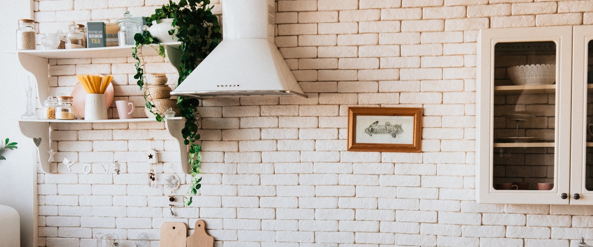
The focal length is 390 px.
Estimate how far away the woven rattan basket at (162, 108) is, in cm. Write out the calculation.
Opposite edges: (144, 109), (178, 107)
Actual size ≈ 18.3 cm
Size in pixels = √((178 − 144)² + (109 − 107)²) = 34 px
Distance from the camera = focal length × actual size / size in pixels = 390 × 18.3 / 34 = 209.9 cm
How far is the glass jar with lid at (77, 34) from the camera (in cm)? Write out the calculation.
Opposite edges: (75, 23), (75, 48)
Actual size ≈ 14.1 cm
Size in pixels = 48 − 23 = 25 px
Distance from the camera = focal length × actual size / size in pixels = 390 × 14.1 / 25 = 220.0 cm
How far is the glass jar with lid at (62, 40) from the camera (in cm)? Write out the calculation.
Opposite edges: (60, 30), (62, 49)
Actual size ≈ 10.7 cm
Size in pixels = √((62 − 60)² + (49 − 30)²) = 19 px
Distance from the camera = focal length × actual size / size in pixels = 390 × 10.7 / 19 = 219.6 cm
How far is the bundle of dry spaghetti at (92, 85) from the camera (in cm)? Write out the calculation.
Opposite edges: (76, 76), (113, 77)
Actual size ≈ 20.1 cm
Size in pixels = √((113 − 76)² + (77 − 76)²) = 37 px
Distance from the camera = focal length × actual size / size in pixels = 390 × 20.1 / 37 = 211.9 cm
